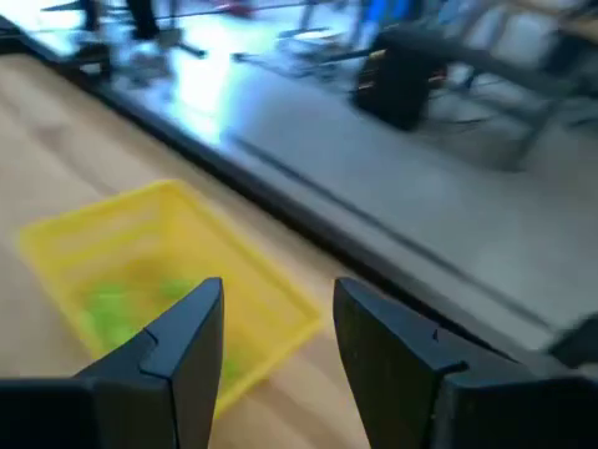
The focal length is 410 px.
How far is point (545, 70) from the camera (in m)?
2.42
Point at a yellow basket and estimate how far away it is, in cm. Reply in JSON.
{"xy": [163, 287], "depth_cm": 28.6}
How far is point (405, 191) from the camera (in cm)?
220.0
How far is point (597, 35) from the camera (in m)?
2.18
